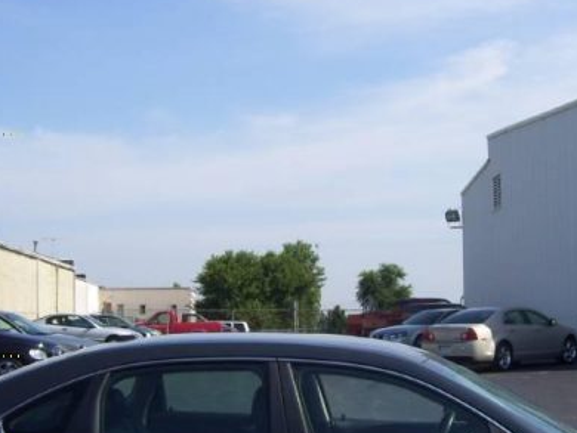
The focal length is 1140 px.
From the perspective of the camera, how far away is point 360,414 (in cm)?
508

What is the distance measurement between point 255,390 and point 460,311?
20958 millimetres

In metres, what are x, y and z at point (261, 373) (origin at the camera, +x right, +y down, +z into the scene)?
(-0.12, 0.69, 4.97)

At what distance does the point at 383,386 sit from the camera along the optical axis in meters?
4.98

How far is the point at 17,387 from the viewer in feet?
16.6

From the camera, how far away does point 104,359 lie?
509 cm

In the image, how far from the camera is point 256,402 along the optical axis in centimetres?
494

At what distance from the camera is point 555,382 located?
2097 cm

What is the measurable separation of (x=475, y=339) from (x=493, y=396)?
18.7 metres

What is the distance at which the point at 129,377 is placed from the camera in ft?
16.5

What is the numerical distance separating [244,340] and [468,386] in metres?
1.03

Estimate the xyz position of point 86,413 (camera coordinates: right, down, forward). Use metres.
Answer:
(-0.88, 0.86, 4.94)

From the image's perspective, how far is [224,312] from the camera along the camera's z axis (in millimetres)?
52018

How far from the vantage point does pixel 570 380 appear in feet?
70.1

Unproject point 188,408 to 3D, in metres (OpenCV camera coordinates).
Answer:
(-0.45, 0.86, 5.03)

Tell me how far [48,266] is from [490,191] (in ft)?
90.5

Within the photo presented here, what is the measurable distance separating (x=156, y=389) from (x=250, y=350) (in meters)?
0.45
